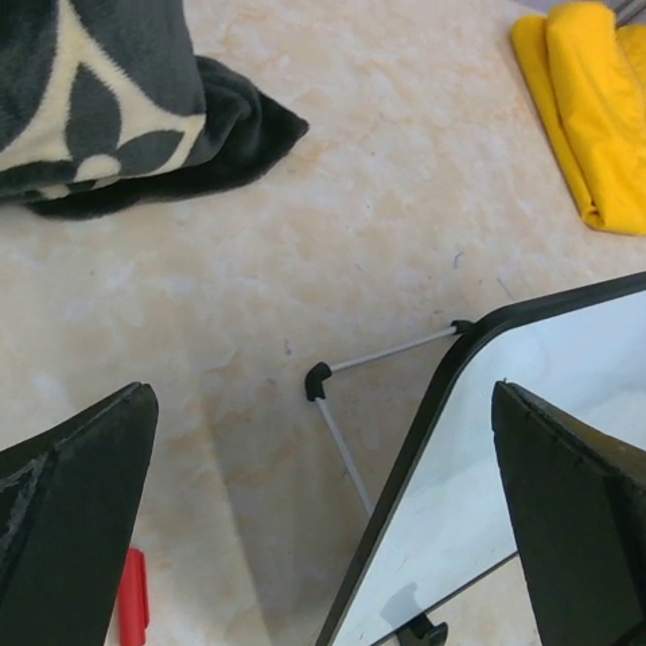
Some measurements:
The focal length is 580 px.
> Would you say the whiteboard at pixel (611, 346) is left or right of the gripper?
right
